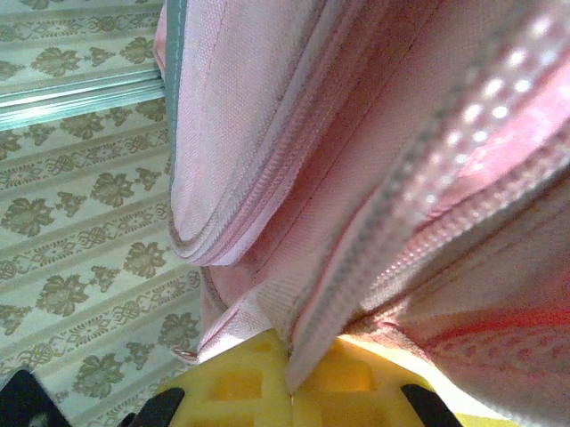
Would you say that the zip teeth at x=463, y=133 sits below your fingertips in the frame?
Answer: no
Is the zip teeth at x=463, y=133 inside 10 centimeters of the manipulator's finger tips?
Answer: yes
